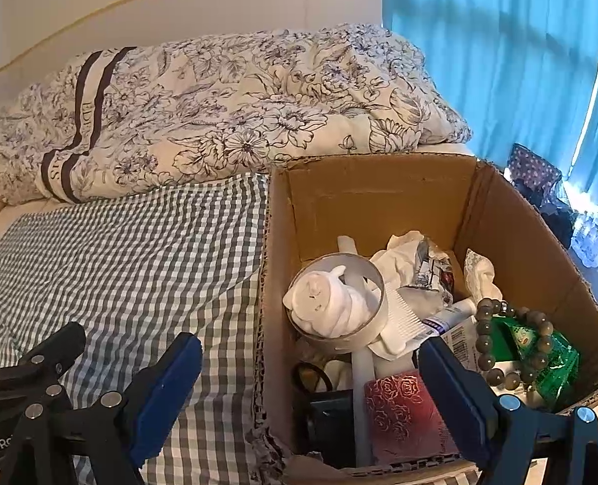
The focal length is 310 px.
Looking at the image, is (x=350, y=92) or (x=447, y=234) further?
(x=350, y=92)

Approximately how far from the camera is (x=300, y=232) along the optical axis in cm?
36.1

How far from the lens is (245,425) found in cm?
24.4

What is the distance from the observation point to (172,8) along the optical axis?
0.94m

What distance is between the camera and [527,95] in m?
1.24

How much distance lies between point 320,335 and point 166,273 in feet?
0.95

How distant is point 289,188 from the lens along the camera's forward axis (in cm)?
31.8

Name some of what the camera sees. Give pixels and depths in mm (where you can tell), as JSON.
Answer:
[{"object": "green packet", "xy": [544, 362], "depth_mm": 138}, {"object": "white cloth roll", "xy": [336, 299], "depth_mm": 207}, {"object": "red rose-patterned case", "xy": [403, 418], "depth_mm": 174}, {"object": "bead bracelet", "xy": [517, 341]}, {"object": "cardboard box", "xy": [529, 224], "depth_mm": 215}]

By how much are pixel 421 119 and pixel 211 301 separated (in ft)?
1.67

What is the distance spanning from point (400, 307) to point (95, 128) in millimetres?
948

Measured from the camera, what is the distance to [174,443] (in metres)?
0.23

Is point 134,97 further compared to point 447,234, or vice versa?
point 134,97

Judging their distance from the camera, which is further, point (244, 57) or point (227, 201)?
point (244, 57)

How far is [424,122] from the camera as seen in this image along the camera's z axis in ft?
1.82

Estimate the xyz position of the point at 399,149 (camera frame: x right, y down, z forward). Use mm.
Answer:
(199, -187, 570)

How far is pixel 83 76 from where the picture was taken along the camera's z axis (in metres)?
0.70

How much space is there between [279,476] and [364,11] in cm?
142.1

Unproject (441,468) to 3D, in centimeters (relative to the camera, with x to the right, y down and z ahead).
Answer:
(6.0, 9.6, 9.4)
